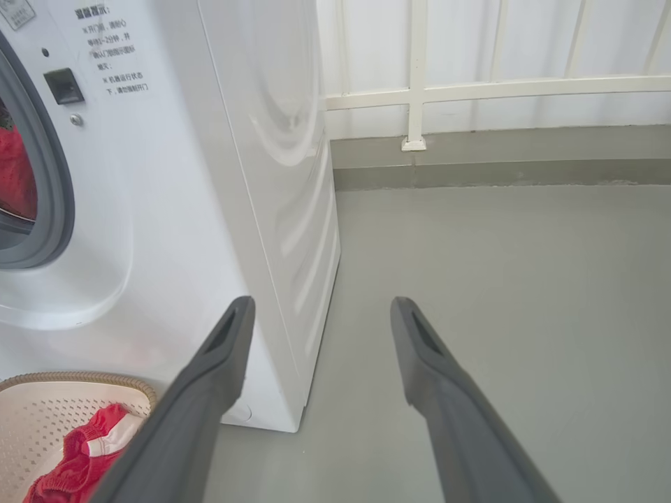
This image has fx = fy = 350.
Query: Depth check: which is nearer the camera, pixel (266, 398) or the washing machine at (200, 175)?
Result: The washing machine at (200, 175)
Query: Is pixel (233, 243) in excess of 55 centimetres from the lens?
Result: Nope
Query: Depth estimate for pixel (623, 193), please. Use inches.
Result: Approximately 33.4 inches
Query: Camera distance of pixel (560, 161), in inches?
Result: Approximately 34.8 inches
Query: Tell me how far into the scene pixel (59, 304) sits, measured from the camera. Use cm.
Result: Approximately 37.1 centimetres
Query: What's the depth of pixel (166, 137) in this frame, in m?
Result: Approximately 0.208 metres
